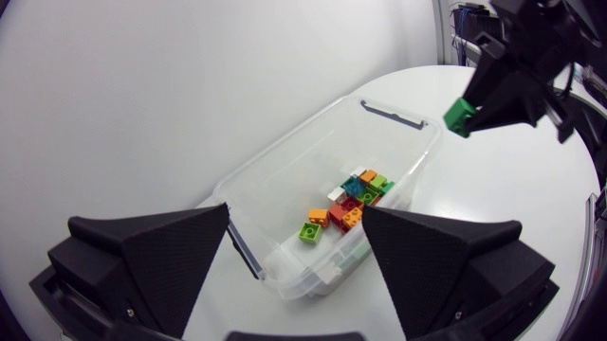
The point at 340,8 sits 58 cm from the camera.
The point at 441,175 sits 37 cm from the camera.
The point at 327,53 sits 63 cm from the camera.
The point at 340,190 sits 39 cm from the camera.
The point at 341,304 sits 26 cm from the camera.
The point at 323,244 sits 35 cm from the camera.
